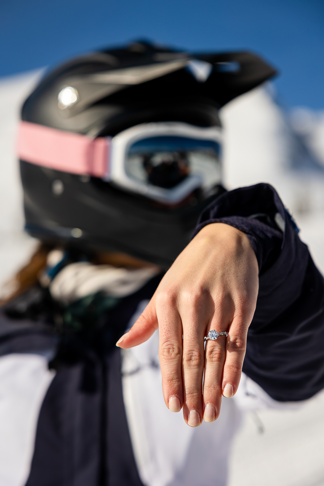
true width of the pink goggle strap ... 5.0 cm.
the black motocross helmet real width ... 25.9 cm.
